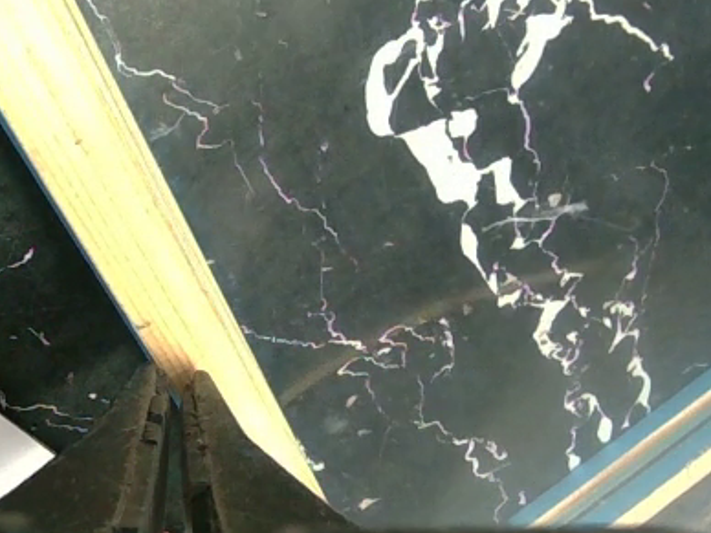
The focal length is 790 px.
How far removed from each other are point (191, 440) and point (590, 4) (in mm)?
138

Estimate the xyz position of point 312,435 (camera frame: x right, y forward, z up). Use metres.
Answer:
(-0.012, 0.204, -0.043)

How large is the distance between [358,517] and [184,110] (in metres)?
0.141

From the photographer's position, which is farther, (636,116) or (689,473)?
(689,473)

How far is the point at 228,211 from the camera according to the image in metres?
0.157

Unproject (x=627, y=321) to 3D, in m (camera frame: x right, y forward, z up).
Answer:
(0.081, 0.265, -0.017)

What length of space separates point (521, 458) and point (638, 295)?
6.2 centimetres

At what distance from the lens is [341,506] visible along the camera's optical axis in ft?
0.745

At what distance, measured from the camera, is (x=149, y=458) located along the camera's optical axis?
0.099 metres

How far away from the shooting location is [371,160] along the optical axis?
6.81 inches

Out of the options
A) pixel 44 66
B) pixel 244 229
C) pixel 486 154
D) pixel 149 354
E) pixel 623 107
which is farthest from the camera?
pixel 623 107

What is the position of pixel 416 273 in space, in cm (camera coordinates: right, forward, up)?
(1.4, 19.8, -0.2)

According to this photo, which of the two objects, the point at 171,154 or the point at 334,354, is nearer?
the point at 171,154

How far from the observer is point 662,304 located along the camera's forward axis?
0.889ft

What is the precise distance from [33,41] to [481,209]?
121mm

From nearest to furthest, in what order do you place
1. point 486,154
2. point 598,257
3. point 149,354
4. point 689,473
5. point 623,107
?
point 149,354
point 486,154
point 623,107
point 598,257
point 689,473

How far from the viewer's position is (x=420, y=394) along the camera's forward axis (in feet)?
0.728

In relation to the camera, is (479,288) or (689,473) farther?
(689,473)

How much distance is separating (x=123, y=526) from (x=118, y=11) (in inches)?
3.43

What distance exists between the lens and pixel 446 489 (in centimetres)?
25.3

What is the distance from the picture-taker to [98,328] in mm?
152

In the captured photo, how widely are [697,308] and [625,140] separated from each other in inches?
3.52

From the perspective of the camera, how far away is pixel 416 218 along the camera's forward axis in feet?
0.622
